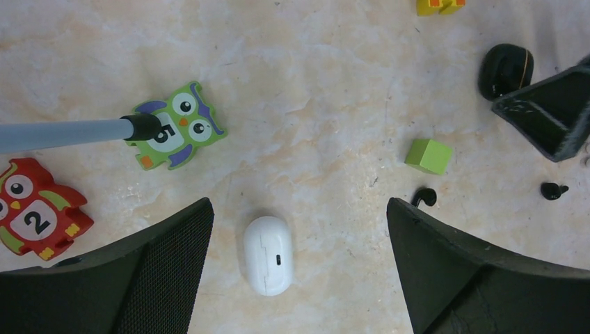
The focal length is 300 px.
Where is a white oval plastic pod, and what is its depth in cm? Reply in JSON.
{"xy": [268, 254], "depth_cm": 24.4}
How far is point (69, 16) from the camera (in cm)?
23.0
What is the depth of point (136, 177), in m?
0.246
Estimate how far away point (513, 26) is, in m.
0.292
